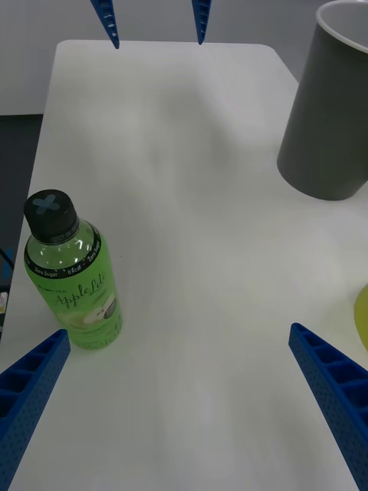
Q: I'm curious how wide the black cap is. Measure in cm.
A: 2.9 cm
